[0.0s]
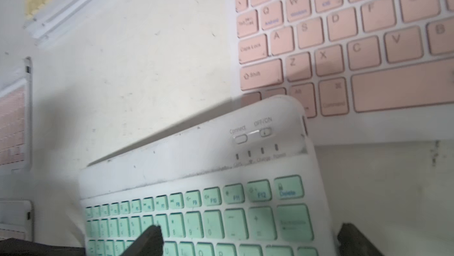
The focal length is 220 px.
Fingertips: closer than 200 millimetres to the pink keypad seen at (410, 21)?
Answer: yes
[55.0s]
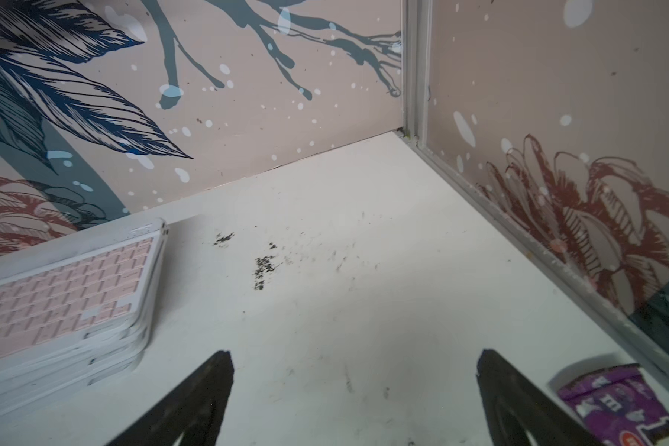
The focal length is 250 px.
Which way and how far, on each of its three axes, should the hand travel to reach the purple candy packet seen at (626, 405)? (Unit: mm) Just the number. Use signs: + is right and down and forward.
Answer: [+187, +97, +41]
